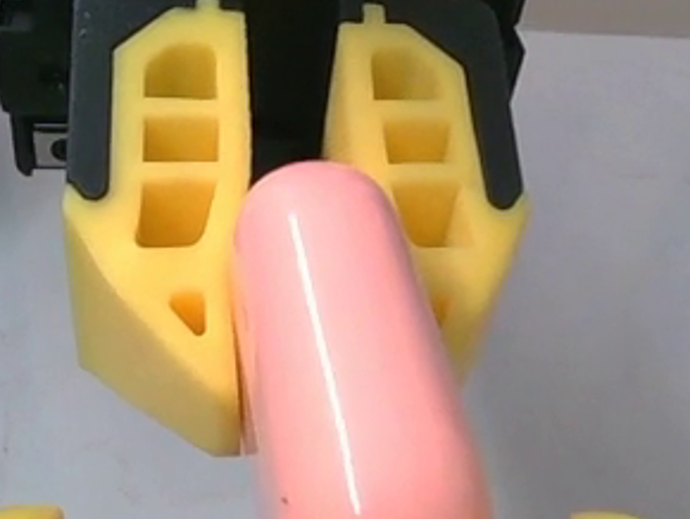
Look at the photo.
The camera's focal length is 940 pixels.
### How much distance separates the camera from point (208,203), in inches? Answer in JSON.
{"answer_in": 5.1}

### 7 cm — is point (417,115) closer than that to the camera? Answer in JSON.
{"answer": false}

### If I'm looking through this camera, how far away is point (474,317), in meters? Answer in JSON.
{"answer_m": 0.130}

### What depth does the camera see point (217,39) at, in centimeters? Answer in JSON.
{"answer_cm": 13.7}

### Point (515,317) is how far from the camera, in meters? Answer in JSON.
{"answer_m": 0.482}

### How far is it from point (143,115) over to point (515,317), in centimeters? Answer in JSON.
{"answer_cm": 37.4}

